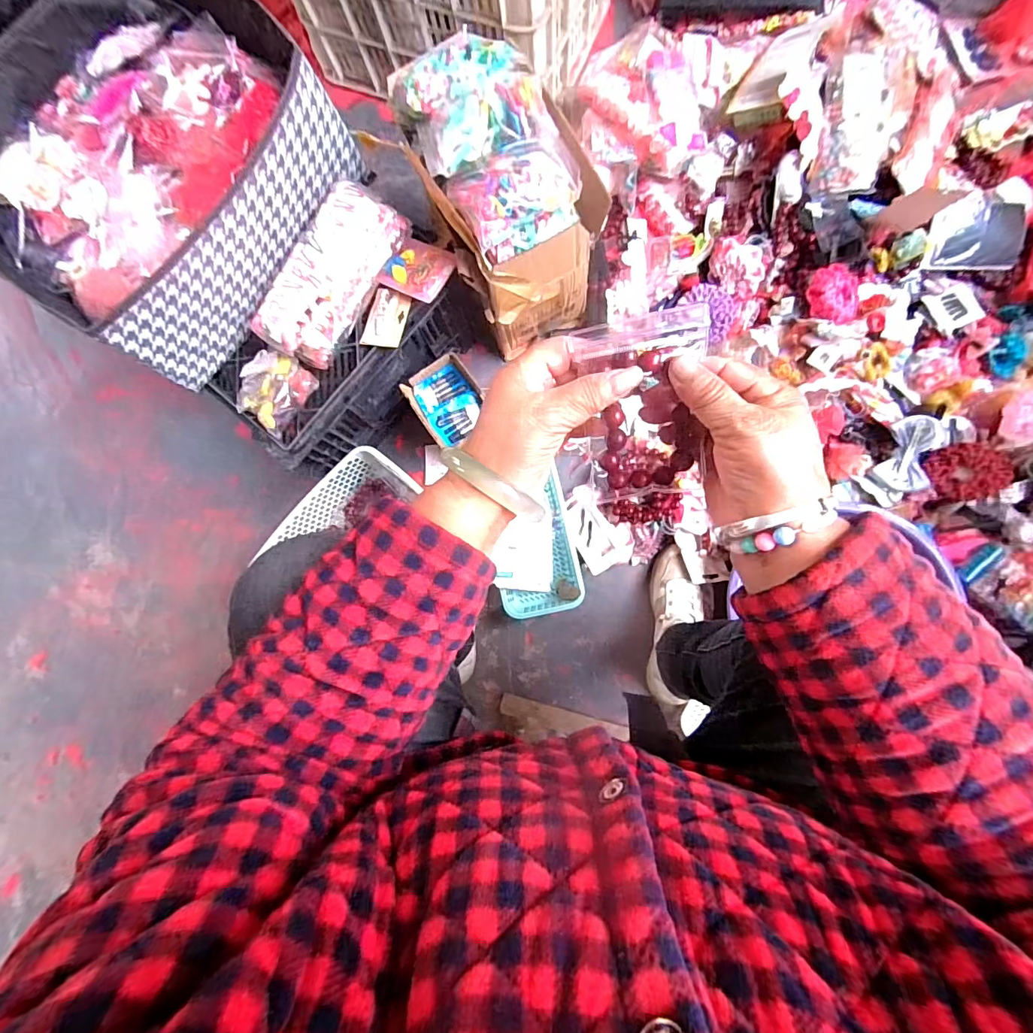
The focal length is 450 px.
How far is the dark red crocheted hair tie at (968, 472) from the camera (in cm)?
69.2
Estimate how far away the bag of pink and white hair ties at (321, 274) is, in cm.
60.1
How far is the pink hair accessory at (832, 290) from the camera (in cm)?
71.2
